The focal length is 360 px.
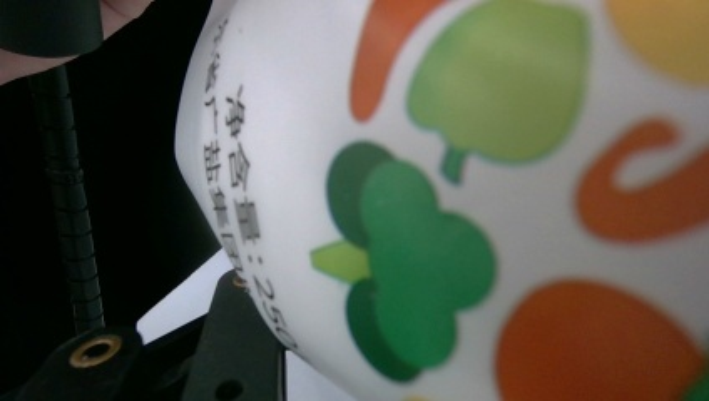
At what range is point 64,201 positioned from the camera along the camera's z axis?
0.158m

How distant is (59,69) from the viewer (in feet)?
0.473

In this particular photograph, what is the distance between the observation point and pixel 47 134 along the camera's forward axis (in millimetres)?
150

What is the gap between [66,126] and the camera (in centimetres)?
15.1

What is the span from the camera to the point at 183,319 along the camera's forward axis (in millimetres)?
316

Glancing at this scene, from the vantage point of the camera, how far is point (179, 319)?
0.319 metres

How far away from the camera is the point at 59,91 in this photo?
0.146 metres
